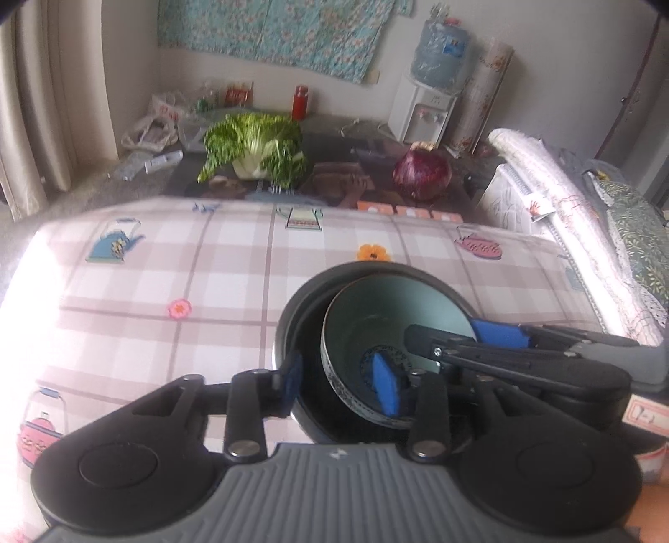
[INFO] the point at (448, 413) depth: 7.3 cm
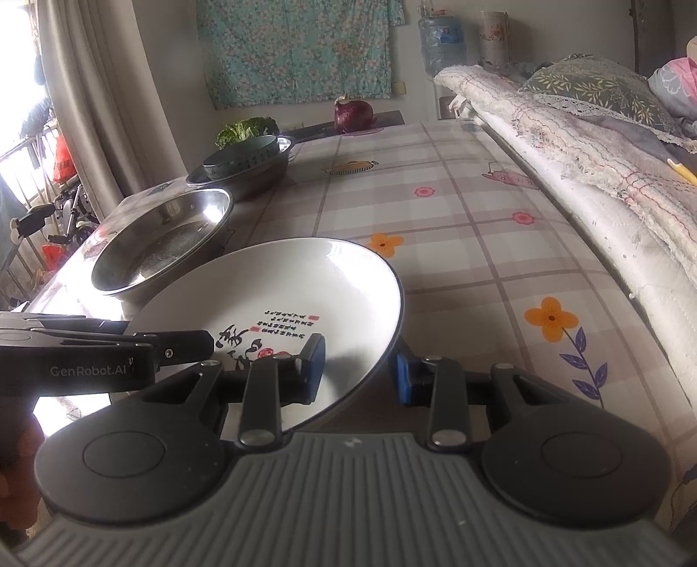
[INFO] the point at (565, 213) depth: 27.7 cm
